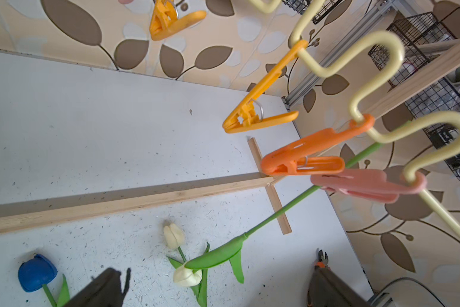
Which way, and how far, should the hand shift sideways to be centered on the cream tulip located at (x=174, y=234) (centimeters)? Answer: 8.6 centimeters left, roughly.
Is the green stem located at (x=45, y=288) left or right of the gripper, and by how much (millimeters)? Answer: I'd say 243 millimeters left.
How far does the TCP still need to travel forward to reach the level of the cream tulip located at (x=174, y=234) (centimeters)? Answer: 22.9 centimeters forward.
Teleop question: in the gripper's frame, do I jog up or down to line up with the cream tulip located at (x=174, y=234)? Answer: It's down in the gripper's frame.
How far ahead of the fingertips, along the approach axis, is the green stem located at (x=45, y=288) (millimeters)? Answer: Around 114 millimeters to go.
